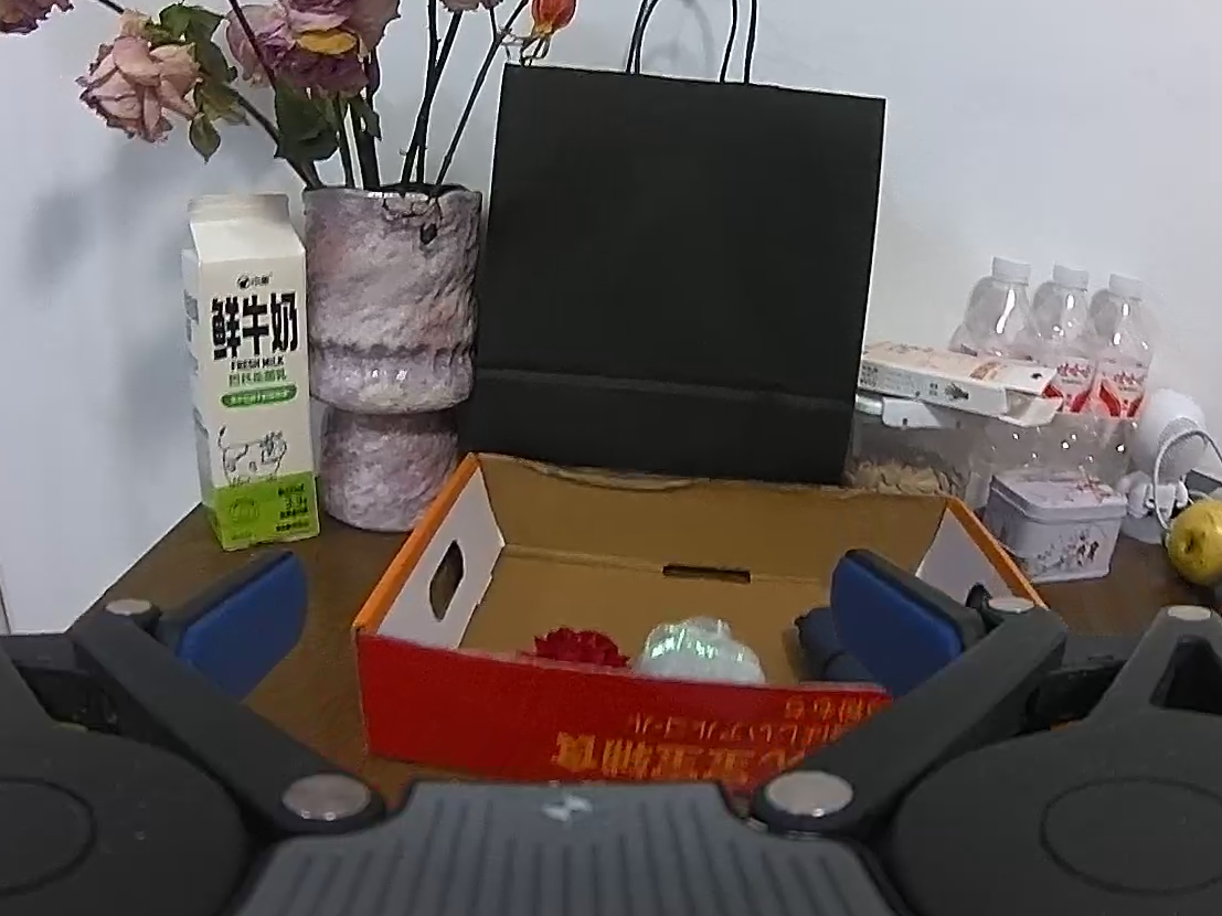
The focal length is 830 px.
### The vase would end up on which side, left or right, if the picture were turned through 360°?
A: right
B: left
B

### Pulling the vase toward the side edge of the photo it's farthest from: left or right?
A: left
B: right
B

